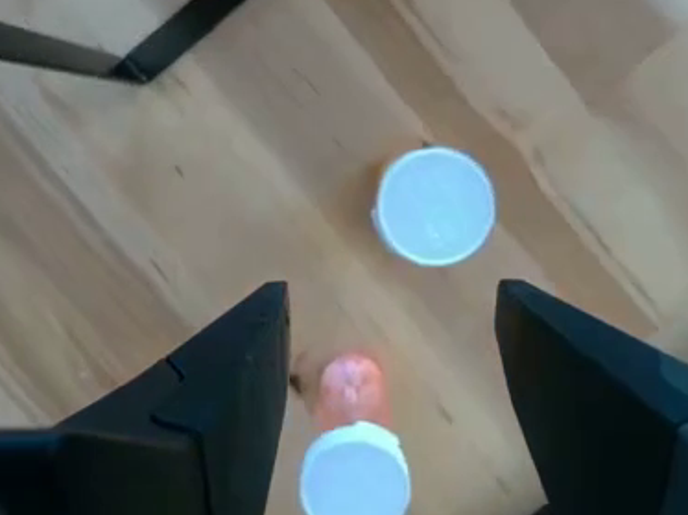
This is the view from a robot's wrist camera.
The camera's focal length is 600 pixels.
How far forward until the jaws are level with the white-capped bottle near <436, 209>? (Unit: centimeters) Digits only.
2.8
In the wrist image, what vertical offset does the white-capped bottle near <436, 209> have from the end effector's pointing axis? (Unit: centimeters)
up 0.7
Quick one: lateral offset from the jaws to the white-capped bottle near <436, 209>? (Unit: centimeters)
right 1.0
